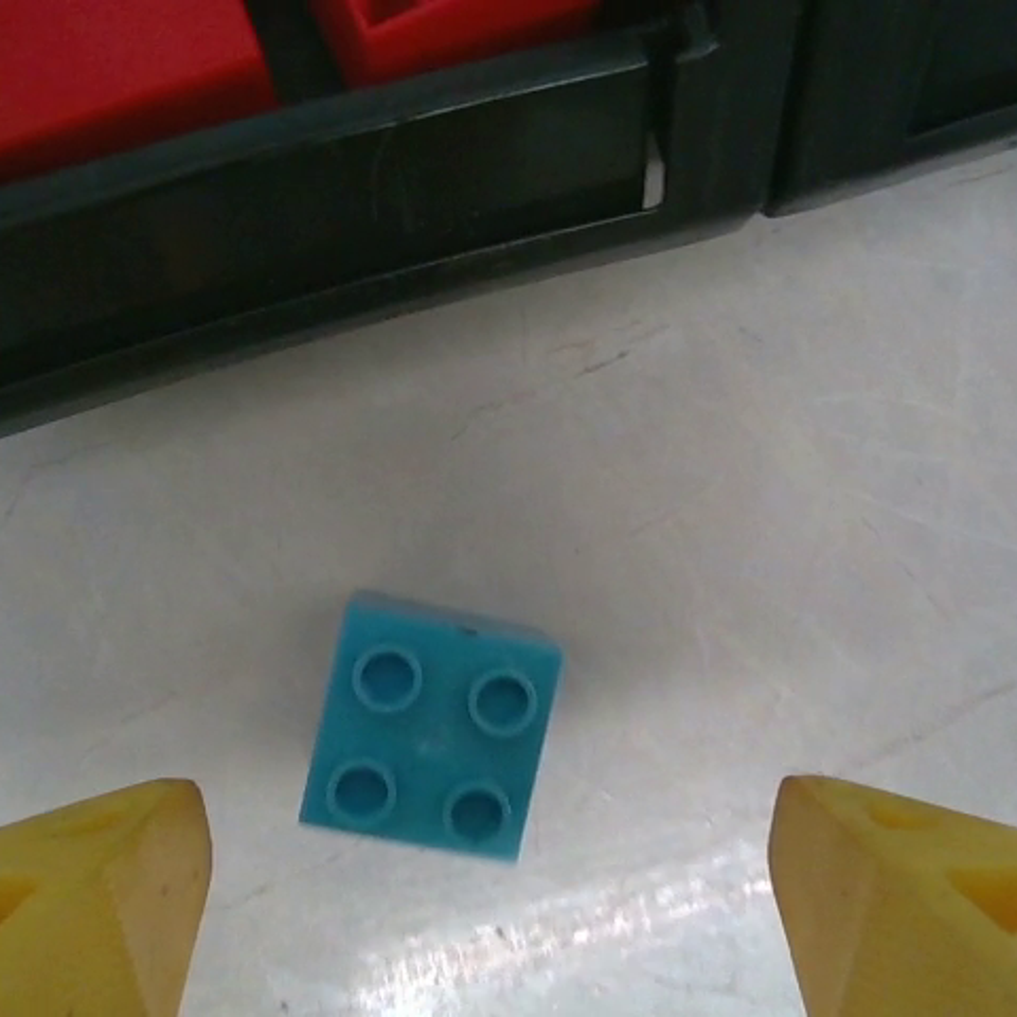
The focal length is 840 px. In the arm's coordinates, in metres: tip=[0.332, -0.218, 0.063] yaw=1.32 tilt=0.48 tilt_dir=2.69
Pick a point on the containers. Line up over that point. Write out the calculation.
Containers: at (306, 212)
Going straight down, the gripper lands at: (469, 766)
Offset right in the image ≈ -0.020 m
Offset up in the image ≈ 0.069 m
Image right, in the arm's axes = (cos(yaw), sin(yaw)) = (cos(1.32), sin(1.32)) = (0.248, 0.969)
Image up, in the arm's axes = (-sin(yaw), cos(yaw)) = (-0.969, 0.248)
Move = offset right × image right + offset up × image up = -0.020 × (0.248, 0.969) + 0.069 × (-0.969, 0.248) = (-0.072, -0.002) m
Target = tip + move = (0.332, -0.218) + (-0.072, -0.002) = (0.260, -0.220) m
Distance to move = √((-0.072)² + (-0.002)²) = 0.072 m
Already lined up (within 0.02 m)? 0.072 ≥ 0.02, so no
